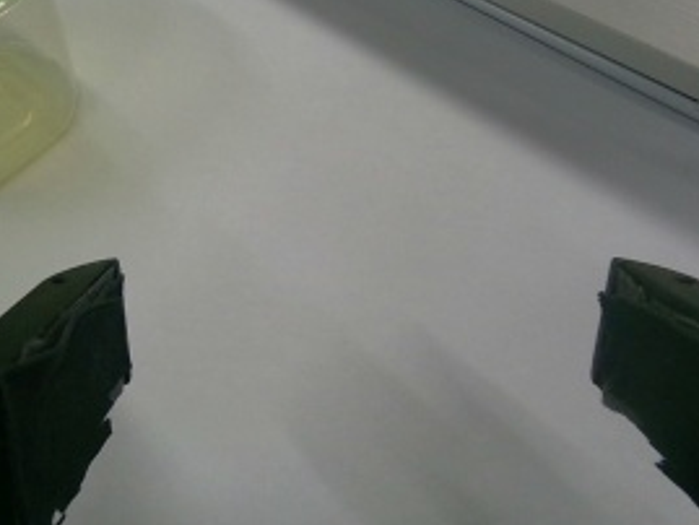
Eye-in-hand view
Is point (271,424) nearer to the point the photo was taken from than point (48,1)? Yes.
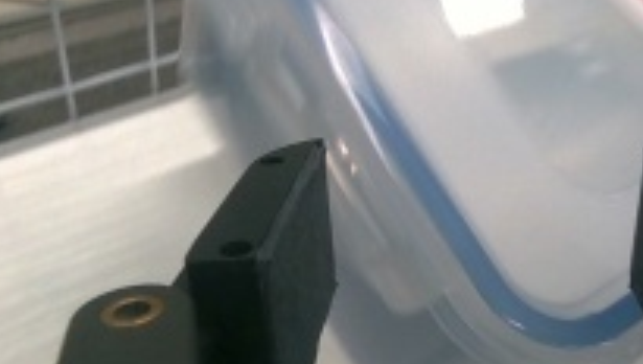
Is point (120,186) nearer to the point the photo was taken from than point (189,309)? No.
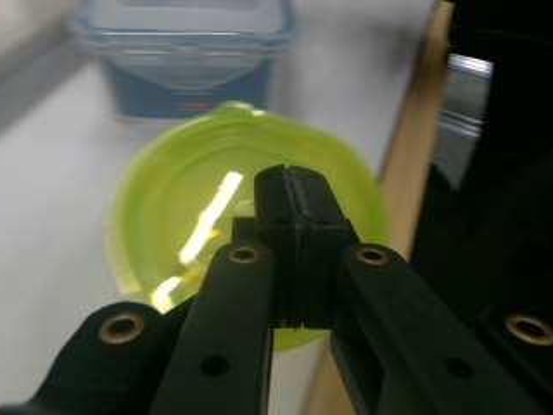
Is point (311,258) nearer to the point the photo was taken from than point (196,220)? Yes.
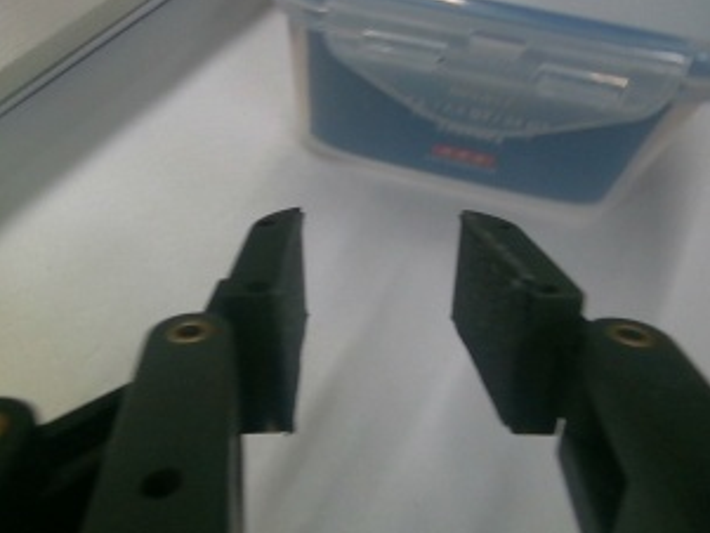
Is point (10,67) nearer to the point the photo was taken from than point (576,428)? No.
